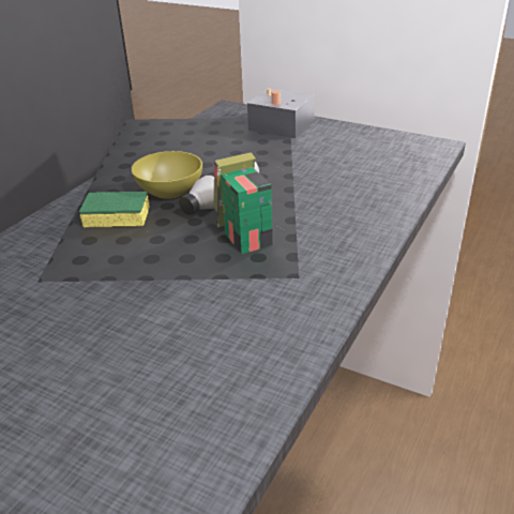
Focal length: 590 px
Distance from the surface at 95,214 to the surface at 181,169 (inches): 7.3
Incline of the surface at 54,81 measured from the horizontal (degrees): 90
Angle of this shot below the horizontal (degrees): 34
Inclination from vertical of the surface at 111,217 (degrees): 0
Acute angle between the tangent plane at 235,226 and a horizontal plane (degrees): 90
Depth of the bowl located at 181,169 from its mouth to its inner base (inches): 1.6
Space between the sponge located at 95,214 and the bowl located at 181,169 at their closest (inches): 0.3
